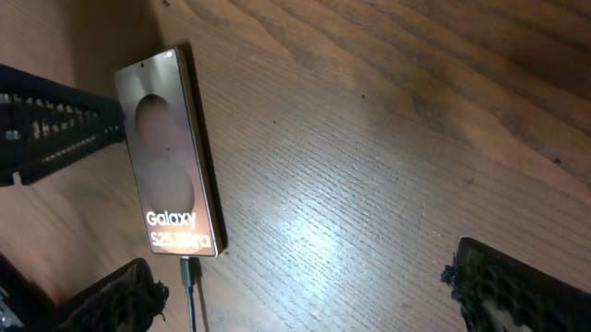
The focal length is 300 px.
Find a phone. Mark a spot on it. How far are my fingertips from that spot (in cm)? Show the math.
Where the fingertips would meet: pixel (292, 274), depth: about 9.5 cm
Phone: pixel (161, 124), depth: about 23.3 cm
Ahead = object depth - fingertip depth = 23.3 - 9.5 = 13.8 cm
Right of the fingertips: about -10.2 cm
Down from the fingertips: about -6.6 cm
Straight-line distance = sqrt(ahead^2 + right^2 + down^2) = sqrt(13.8^2 + (-10.2)^2 + (-6.6)^2) = 18.4 cm
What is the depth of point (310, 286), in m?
0.214
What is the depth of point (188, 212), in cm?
23.6
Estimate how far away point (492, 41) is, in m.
0.149
